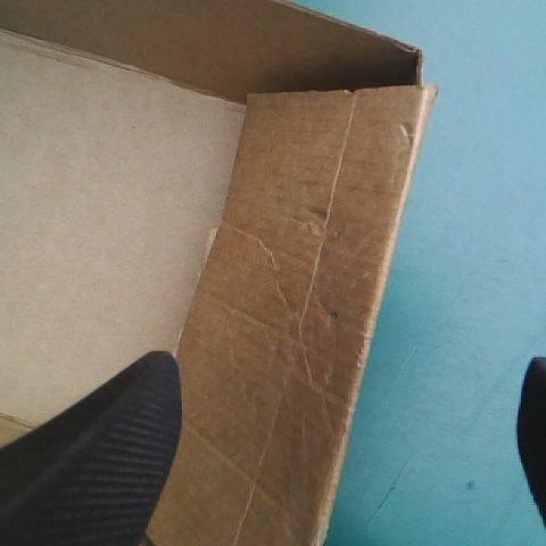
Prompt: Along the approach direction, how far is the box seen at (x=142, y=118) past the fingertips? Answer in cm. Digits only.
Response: 16.3

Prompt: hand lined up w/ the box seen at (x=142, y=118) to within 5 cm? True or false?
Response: False

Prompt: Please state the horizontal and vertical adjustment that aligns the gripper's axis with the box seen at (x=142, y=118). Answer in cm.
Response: left: 9.6, up: 3.6

